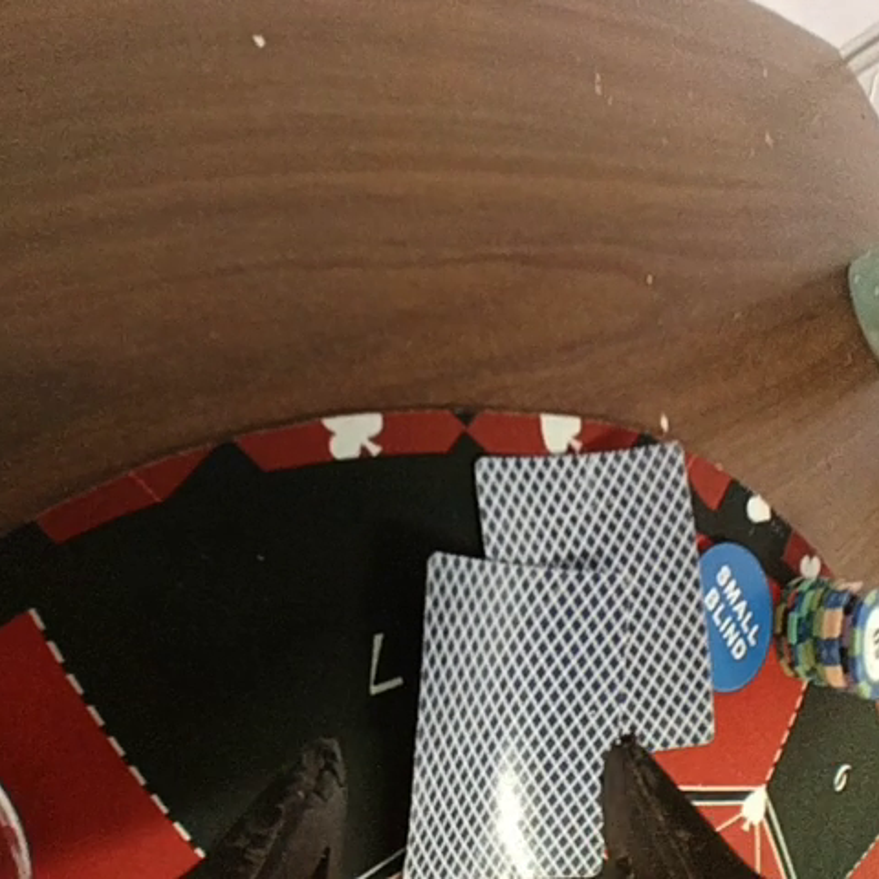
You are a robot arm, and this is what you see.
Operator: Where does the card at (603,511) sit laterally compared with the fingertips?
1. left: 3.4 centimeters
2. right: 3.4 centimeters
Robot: 2
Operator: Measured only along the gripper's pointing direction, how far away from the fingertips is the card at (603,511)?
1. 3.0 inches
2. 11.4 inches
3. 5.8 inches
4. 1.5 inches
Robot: 1
